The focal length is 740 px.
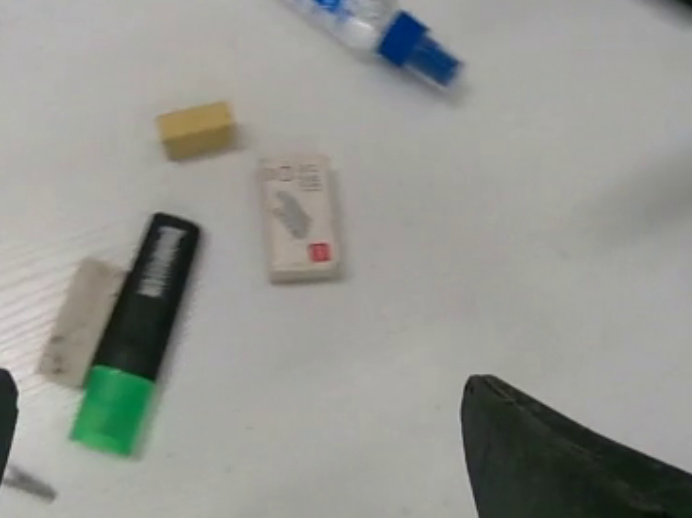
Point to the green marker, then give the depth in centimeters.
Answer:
(137, 339), 29.6 centimeters

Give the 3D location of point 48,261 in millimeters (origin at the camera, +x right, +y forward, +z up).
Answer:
(-131, 313, -1)

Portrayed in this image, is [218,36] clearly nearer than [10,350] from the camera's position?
No

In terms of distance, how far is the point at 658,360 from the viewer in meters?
0.35

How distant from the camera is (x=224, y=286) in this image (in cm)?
32.4

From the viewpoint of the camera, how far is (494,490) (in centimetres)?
12.9

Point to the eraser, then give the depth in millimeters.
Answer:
(197, 127), 321 millimeters

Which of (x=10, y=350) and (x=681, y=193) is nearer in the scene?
(x=10, y=350)

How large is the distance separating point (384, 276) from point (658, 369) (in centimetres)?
13.1

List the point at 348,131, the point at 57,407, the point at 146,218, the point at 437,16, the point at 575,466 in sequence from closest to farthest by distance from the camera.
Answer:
1. the point at 575,466
2. the point at 57,407
3. the point at 146,218
4. the point at 348,131
5. the point at 437,16

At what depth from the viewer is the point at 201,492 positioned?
11.67 inches

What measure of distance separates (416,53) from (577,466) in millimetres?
282

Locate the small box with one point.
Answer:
(299, 218)

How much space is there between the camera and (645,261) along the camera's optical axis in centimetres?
36.2

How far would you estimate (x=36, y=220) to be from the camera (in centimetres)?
31.7

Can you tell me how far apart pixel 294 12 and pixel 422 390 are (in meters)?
0.19

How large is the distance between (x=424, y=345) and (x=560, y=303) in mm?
67

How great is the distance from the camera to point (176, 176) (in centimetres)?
33.5

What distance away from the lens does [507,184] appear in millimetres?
362

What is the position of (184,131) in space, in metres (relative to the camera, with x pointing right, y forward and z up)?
(-0.071, 0.320, 0.056)
